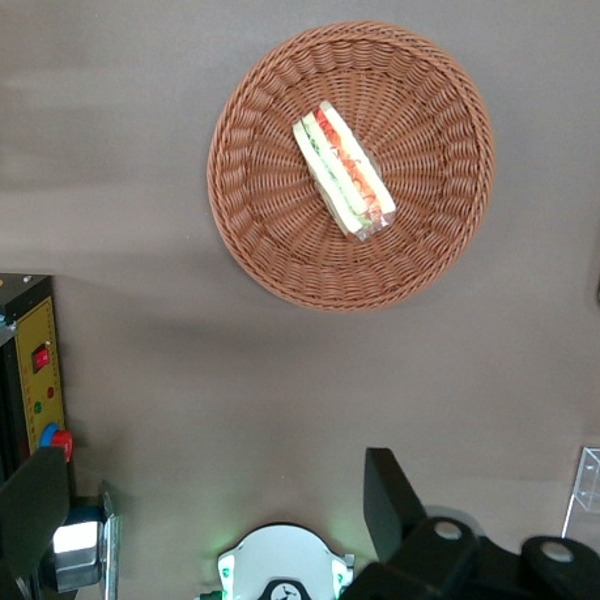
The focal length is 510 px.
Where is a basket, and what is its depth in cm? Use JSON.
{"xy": [267, 254], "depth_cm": 57.5}
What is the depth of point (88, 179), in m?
0.586
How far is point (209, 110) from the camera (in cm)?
55.9
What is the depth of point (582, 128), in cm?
55.0
